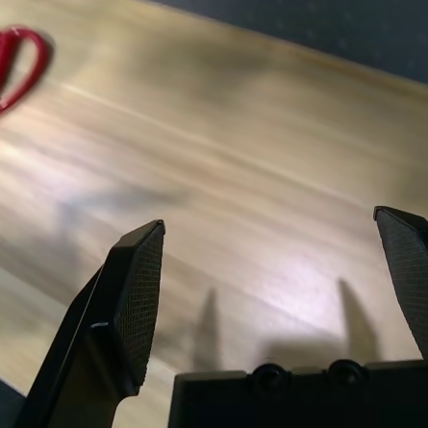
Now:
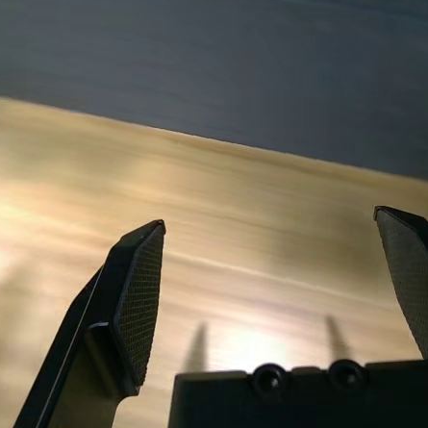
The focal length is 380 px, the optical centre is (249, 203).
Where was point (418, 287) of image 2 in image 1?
on the gripper
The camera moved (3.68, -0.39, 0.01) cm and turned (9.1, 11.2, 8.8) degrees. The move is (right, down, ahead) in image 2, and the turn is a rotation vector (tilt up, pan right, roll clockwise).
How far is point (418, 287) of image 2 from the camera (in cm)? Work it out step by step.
Same point in image 1: it moves with the camera, so can't triangulate
Estimated depth ≈ 10.0 cm
